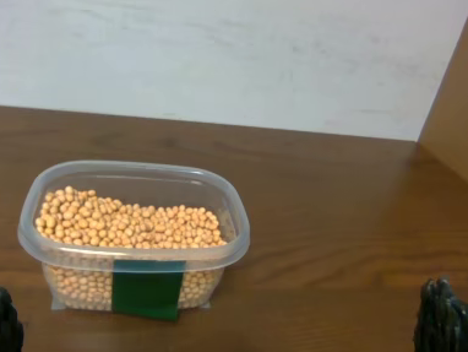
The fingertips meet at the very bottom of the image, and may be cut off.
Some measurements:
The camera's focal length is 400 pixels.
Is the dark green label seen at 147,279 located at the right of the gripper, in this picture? no
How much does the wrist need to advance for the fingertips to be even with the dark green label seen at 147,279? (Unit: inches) about 5.7 inches
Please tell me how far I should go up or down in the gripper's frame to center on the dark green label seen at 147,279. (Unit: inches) 3.7 inches down
